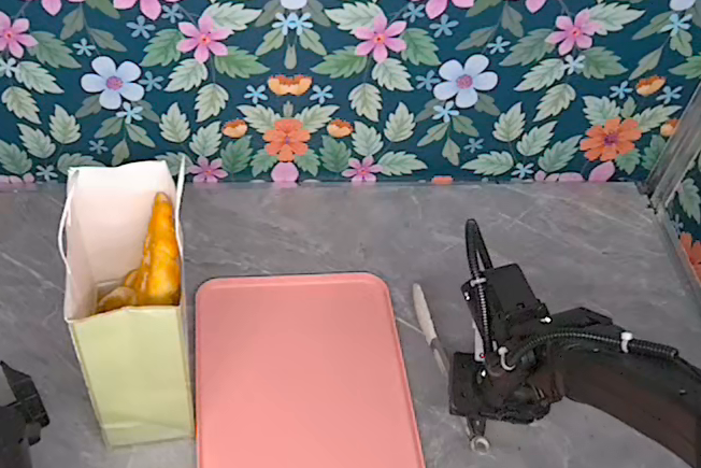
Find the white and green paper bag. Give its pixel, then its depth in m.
(136, 363), 0.834 m
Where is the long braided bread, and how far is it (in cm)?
(156, 280), 89.3 cm
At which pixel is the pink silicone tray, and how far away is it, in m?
(309, 426), 0.972 m
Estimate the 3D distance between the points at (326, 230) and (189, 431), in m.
0.397
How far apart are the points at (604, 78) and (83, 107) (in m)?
0.748
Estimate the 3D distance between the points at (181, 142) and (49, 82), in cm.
21.2
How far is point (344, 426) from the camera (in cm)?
97.0
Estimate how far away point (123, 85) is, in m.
1.130
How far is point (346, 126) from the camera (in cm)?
118.2
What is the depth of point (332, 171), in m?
1.250
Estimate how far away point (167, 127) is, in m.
1.183
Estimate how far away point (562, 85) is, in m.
1.130
